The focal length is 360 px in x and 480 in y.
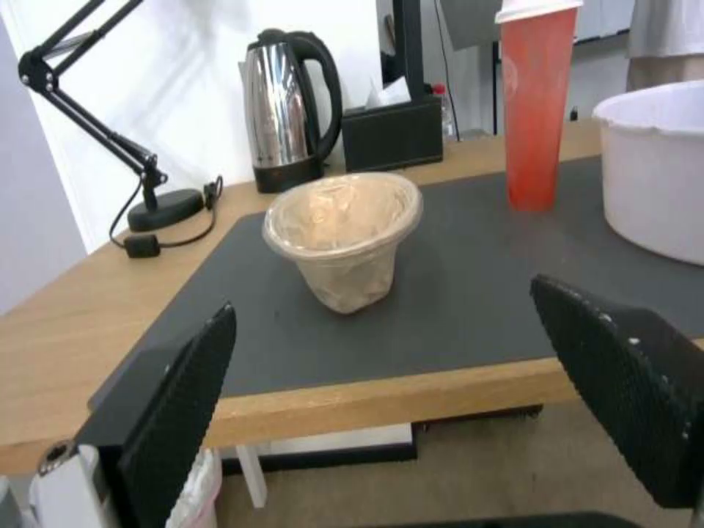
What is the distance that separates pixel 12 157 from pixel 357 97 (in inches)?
33.99

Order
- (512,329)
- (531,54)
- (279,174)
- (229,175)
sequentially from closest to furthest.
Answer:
(512,329)
(531,54)
(279,174)
(229,175)

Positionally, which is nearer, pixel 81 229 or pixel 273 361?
pixel 273 361

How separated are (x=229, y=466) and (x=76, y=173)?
2.737 feet

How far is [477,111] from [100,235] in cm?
259.7

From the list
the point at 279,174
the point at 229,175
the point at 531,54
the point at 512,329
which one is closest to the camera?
the point at 512,329

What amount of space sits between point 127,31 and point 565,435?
4.962 feet

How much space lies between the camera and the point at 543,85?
16.13 inches

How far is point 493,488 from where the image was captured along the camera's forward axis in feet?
3.432

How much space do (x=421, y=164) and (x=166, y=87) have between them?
2.126ft

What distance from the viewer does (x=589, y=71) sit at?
2.493 meters

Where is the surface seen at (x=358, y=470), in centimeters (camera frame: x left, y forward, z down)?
(-1.9, 116.6, 49.6)

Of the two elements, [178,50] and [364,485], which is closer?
[178,50]

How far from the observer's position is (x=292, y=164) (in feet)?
2.512

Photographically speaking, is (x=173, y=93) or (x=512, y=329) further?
(x=173, y=93)

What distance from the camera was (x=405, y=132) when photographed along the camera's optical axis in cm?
75.0

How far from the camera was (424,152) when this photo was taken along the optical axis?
0.762 m

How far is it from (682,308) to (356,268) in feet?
0.875

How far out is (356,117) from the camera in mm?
737

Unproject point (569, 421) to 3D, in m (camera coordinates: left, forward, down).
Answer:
(-0.727, 1.189, 0.384)

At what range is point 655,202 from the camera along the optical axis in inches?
12.92

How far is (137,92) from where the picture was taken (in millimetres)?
892

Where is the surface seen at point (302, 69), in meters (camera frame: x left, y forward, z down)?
(0.107, 0.758, -0.320)
